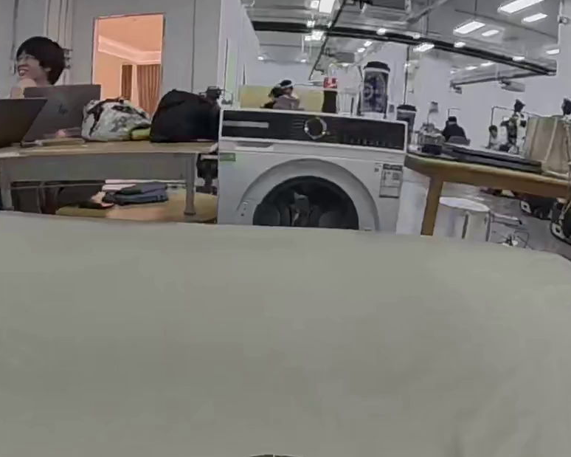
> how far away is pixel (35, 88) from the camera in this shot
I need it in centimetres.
137.3 cm.
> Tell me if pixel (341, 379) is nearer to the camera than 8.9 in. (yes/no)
No.
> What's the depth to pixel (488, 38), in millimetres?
7248 mm.
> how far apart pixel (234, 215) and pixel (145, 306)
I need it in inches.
32.2 in.
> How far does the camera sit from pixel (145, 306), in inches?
21.2 in.
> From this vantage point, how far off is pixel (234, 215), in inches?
52.9 in.
